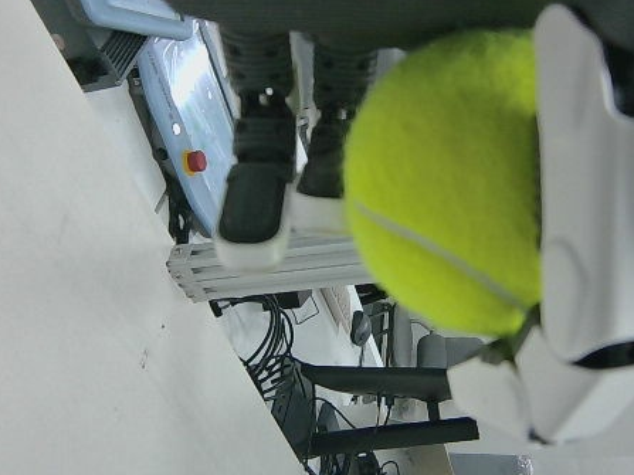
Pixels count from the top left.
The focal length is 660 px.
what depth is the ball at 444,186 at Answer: 10.3 centimeters
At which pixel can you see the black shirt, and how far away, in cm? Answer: not found
